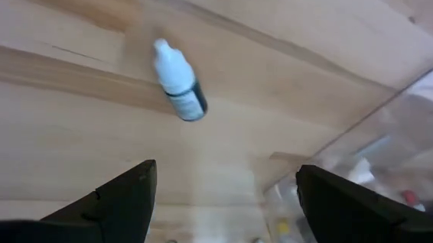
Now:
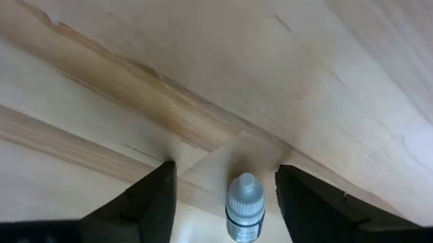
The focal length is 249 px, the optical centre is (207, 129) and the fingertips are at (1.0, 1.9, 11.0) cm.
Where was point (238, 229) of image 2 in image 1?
[178, 101]
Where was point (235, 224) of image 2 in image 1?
[172, 96]
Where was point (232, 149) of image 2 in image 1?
[140, 22]
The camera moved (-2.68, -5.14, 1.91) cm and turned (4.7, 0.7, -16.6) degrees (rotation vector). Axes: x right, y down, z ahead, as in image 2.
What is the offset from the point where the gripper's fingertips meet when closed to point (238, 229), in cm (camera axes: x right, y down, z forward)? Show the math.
Same point in image 1: (178, 101)
Lens distortion: small
Corrected for the turn = (178, 101) rotated by (-4.7, -0.7, 16.6) degrees = (181, 114)
Parallax in y = 114 - 229 = -115 px
Pixels from centre = 114 - 129 = -15 px
Depth = (focal length * move down - pixels from centre * move ahead) / parallax = (249 * (-5.14) - (-15) * 1.91) / (-115) = (-1279.86 - (-28.65)) / (-115) = -1251.21 / (-115) = 10.9 cm
Right of the camera = (x - centre x) * depth / focal length = (238 - 207) * 10.9 / 249 = 1.4 cm
Down from the camera = (y - centre y) * depth / focal length = (229 - 129) * 10.9 / 249 = 4.4 cm
From the fingertips = (right, down, depth) - fingertips = (1.4, 4.4, 10.9) - (1.0, 1.9, 11.0) = (0.4, 2.5, -0.1) cm
If I closed now, would that point be between the fingertips? no
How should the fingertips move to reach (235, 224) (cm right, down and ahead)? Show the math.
Same point in image 1: (172, 96)
Lens distortion: small
Corrected for the turn = (172, 96) rotated by (-4.7, -0.7, 16.6) degrees = (177, 107)
Parallax in y = 107 - 224 = -117 px
Pixels from centre = 107 - 129 = -22 px
Depth = (focal length * move down - pixels from centre * move ahead) / parallax = (249 * (-5.14) - (-22) * 1.91) / (-117) = (-1279.86 - (-42.02)) / (-117) = -1237.84 / (-117) = 10.6 cm
Right of the camera = (x - centre x) * depth / focal length = (235 - 207) * 10.6 / 249 = 1.2 cm
Down from the camera = (y - centre y) * depth / focal length = (224 - 129) * 10.6 / 249 = 4.0 cm
From the fingertips = (right, down, depth) - fingertips = (1.2, 4.0, 10.6) - (1.0, 1.9, 11.0) = (0.2, 2.1, -0.4) cm
If I closed now, would that point be between the fingertips? no
